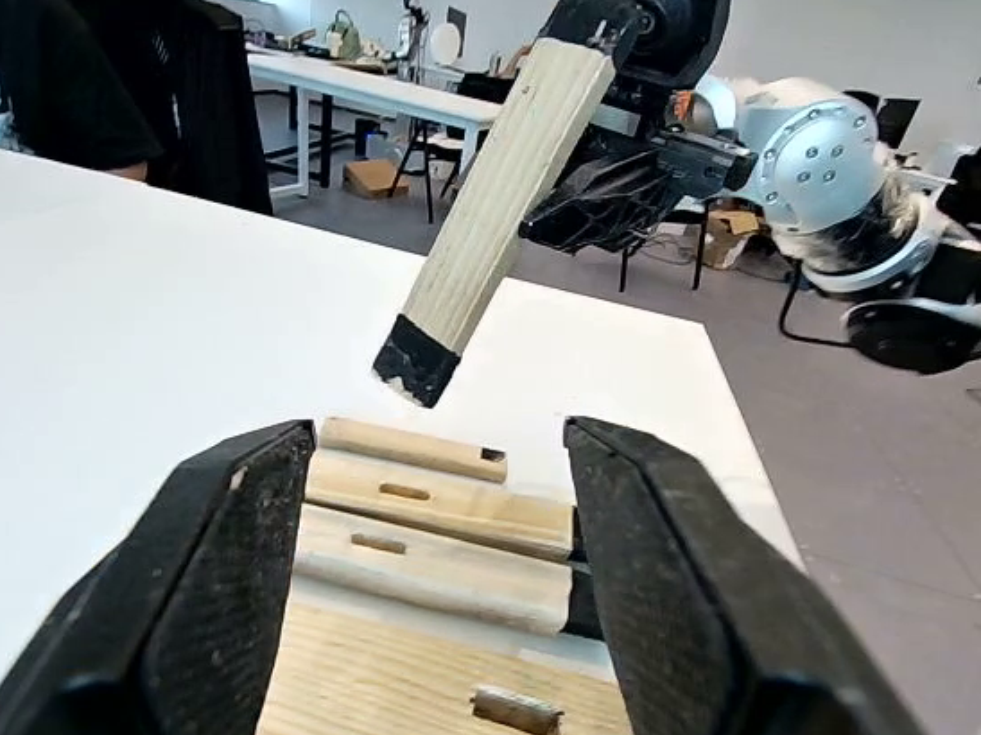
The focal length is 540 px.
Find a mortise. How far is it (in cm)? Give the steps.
Pixel: (508, 709)
Edge pixels: (473, 697), (560, 725)
Size in pixels = √((560 − 473)² + (725 − 697)²) = 91 px
True size ≈ 3.7 cm
Depth = focal length × true size ÷ size in pixels = 540 × 3.7 ÷ 91 = 22.0 cm
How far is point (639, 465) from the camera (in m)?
0.073
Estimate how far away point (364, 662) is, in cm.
23.7
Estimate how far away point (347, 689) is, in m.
0.226
